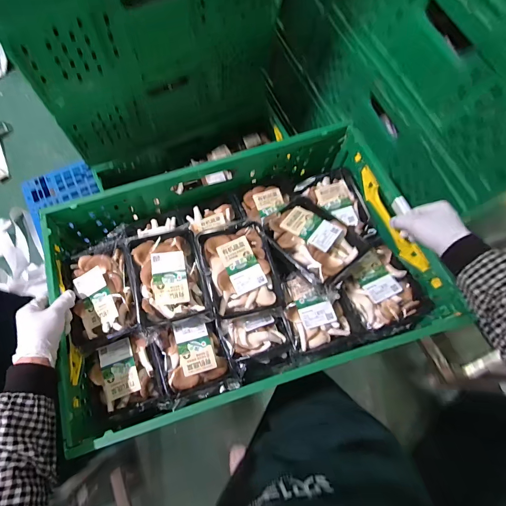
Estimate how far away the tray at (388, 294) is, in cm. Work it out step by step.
Endpoints: (360, 257), (410, 324)
True size ≈ 14.8 cm
Size in the image = √((410 - 360)² + (324 - 257)²) = 84 px
Focal length ≈ 310 px
Distance from the camera = focal length · true size / size in the image = 310 · 14.8 / 84 = 54.6 cm
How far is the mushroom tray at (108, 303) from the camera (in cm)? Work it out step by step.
Endpoints: (100, 244), (106, 344)
True size ≈ 16.9 cm
Size in the image = √((106 - 100)² + (344 - 244)²) = 100 px
Distance from the camera = focal length · true size / size in the image = 310 · 16.9 / 100 = 52.4 cm
